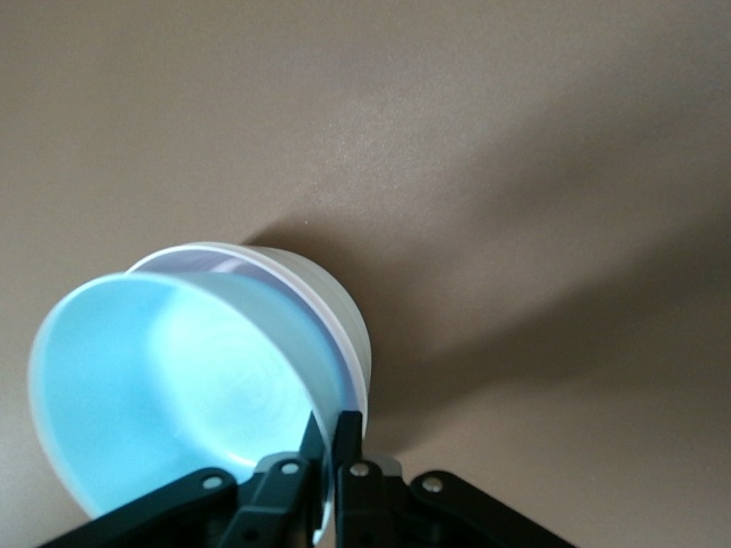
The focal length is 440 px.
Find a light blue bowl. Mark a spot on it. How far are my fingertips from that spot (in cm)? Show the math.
Where the fingertips would meet: pixel (339, 436), depth ≈ 16.4 cm
Light blue bowl: pixel (168, 376), depth ≈ 19.6 cm
Forward = object depth − fingertip depth = 19.6 − 16.4 = 3.2 cm
Right of the fingertips ≈ -7.8 cm
Down from the fingertips ≈ -1.5 cm
Distance = √(forward² + right² + down²) = √(3.2² + (-7.8)² + (-1.5)²) = 8.6 cm
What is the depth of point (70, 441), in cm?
16.5
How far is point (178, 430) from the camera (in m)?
0.20
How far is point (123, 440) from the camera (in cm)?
18.0
